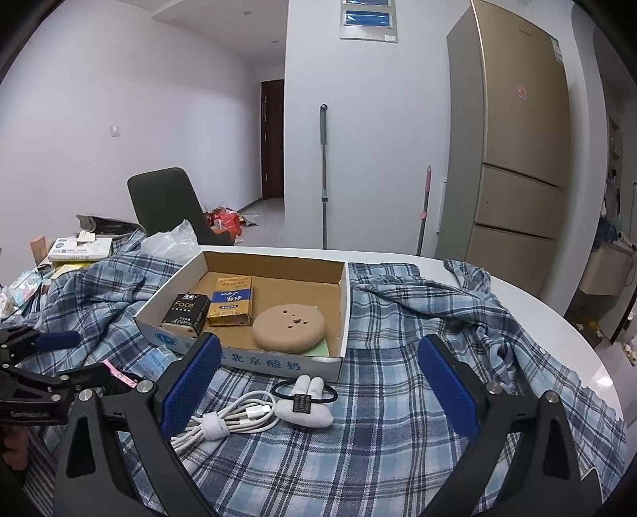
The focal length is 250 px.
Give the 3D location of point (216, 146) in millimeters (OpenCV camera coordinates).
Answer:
(-1254, -1487, 2608)

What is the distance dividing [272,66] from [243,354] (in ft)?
15.001

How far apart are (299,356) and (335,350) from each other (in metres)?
0.065

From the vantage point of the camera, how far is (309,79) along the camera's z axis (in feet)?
3.610

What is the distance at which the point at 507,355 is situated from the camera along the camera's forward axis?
194 millimetres

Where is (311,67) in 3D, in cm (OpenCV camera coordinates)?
(-2.9, -113.5, 106.3)

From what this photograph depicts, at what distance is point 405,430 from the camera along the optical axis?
16.5 centimetres

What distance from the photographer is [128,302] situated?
11.42 inches

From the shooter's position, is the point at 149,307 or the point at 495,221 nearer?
the point at 149,307

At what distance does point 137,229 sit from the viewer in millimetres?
475

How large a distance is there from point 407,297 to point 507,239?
2.849 feet

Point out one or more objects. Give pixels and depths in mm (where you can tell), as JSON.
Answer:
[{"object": "fridge", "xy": [513, 131]}, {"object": "white plush hair tie", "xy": [304, 407]}, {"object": "cable", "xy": [235, 417]}, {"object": "black chair", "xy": [167, 203], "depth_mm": 884}]

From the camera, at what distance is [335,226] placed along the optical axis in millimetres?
1461

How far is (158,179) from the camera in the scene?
83.2cm

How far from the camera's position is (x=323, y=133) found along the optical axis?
4.013 feet

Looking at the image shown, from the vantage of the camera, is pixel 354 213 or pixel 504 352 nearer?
pixel 504 352

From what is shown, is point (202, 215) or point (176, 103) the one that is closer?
point (202, 215)

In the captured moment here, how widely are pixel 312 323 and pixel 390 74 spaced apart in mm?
1412
